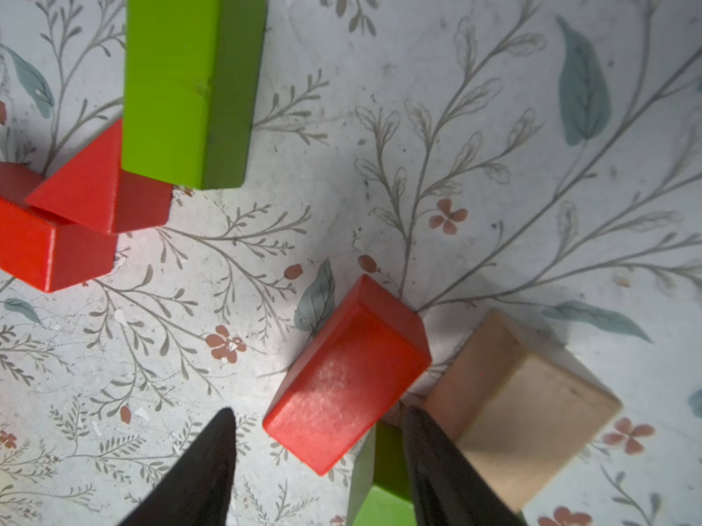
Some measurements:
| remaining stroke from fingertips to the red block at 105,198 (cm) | 3.8 |
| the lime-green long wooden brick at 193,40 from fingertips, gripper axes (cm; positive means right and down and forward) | [-3.8, -10.2, 3.8] |
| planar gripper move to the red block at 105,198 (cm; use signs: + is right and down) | [-7.8, -5.9] |
